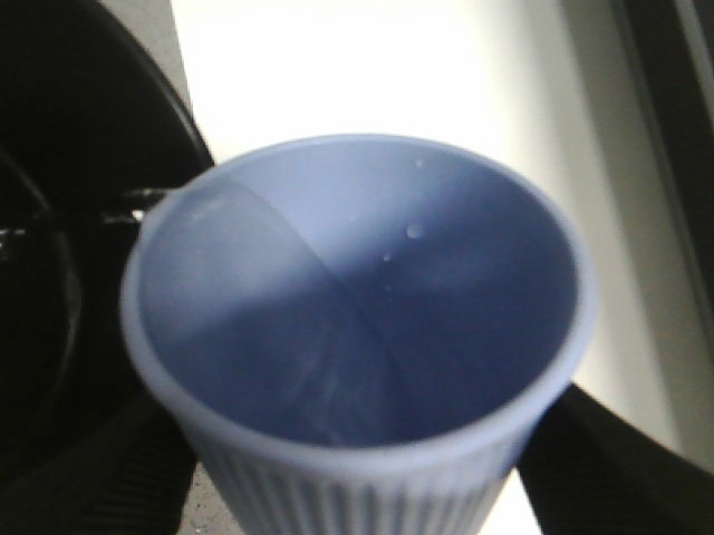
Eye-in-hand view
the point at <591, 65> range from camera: 34 centimeters
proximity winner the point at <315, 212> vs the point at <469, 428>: the point at <469, 428>
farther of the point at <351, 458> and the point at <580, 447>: the point at <580, 447>
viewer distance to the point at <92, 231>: 22 centimeters
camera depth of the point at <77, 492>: 7 centimeters
